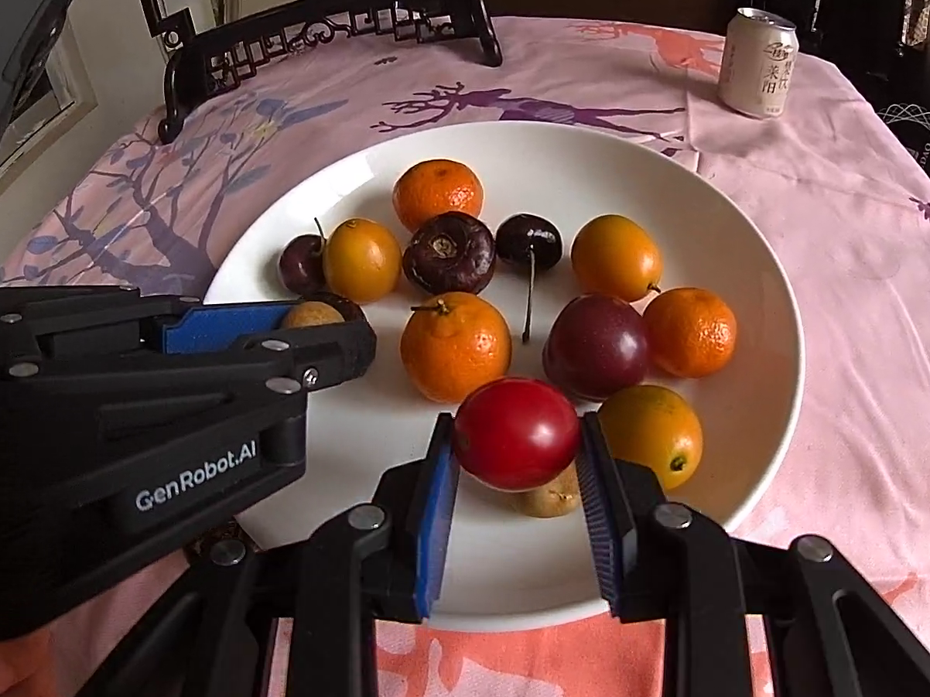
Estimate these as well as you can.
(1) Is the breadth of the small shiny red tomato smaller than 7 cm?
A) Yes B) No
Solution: A
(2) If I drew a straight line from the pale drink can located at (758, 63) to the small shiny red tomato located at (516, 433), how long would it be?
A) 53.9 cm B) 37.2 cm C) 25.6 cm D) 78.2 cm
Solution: B
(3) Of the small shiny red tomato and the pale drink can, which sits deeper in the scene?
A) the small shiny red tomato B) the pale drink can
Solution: B
